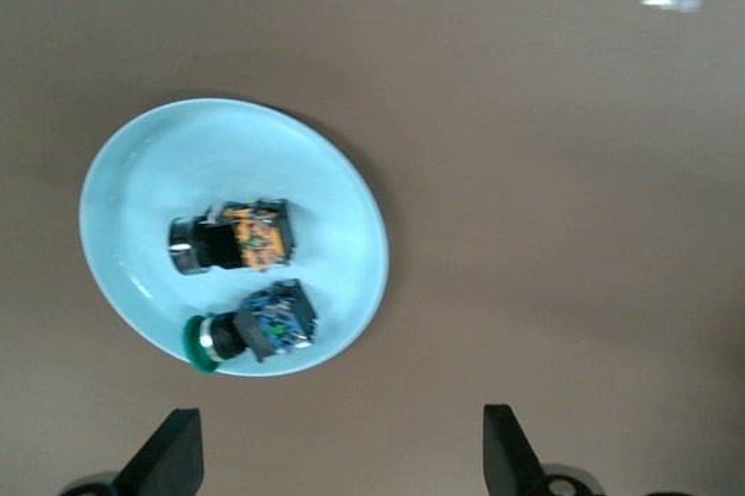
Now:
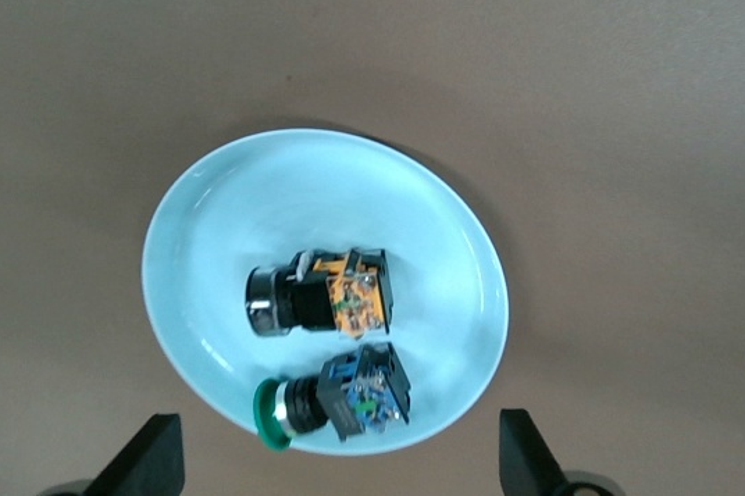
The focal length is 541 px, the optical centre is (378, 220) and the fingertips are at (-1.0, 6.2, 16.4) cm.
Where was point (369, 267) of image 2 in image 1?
[269, 211]
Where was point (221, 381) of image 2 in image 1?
[154, 318]
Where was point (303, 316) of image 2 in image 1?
[217, 254]
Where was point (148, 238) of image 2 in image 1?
[83, 193]
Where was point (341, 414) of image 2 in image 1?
[255, 338]
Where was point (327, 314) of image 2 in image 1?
[234, 251]
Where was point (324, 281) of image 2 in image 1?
[230, 223]
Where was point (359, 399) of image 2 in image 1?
[268, 324]
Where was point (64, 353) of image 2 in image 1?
[16, 305]
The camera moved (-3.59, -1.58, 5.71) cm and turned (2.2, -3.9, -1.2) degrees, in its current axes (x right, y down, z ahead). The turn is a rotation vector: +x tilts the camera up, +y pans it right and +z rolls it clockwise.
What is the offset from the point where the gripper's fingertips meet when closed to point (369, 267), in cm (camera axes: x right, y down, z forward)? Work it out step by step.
In image 1: (269, 211)
Lens distortion: small
Corrected for the turn = (269, 211) rotated by (-2.2, 3.9, 1.2) degrees = (307, 230)
Parallax in x = 307 - 369 = -62 px
Pixels from centre = 307 - 378 = -71 px
Depth = (focal length * move right - pixels from centre * move ahead) / parallax = (541 * (-3.59) - (-71) * 5.71) / (-62) = (-1942.19 - (-405.41)) / (-62) = -1536.78 / (-62) = 24.8 cm
Right of the camera = (x - centre x) * depth / focal length = (369 - 378) * 24.8 / 541 = -0.4 cm
Down from the camera = (y - centre y) * depth / focal length = (267 - 220) * 24.8 / 541 = 2.2 cm
From the fingertips = (right, down, depth) - fingertips = (-0.4, 2.2, 24.8) - (-1.0, 6.2, 16.4) = (0.6, -4.0, 8.4) cm
Would the fingertips close on that exact spot? no
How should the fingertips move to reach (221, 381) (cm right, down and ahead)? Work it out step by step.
In image 1: (154, 318)
Lens distortion: small
Corrected for the turn = (154, 318) rotated by (-2.2, 3.9, 1.2) degrees = (192, 333)
Parallax in y = 333 - 381 = -48 px
Pixels from centre = 333 - 220 = 113 px
Depth = (focal length * move down - pixels from centre * move ahead) / parallax = (541 * (-1.58) - 113 * 5.71) / (-48) = (-854.78 - 645.23) / (-48) = -1500.01 / (-48) = 31.3 cm
Right of the camera = (x - centre x) * depth / focal length = (221 - 378) * 31.3 / 541 = -9.1 cm
Down from the camera = (y - centre y) * depth / focal length = (381 - 220) * 31.3 / 541 = 9.3 cm
From the fingertips = (right, down, depth) - fingertips = (-9.1, 9.3, 31.3) - (-1.0, 6.2, 16.4) = (-8.1, 3.1, 14.9) cm
Would the fingertips close on that exact spot? no
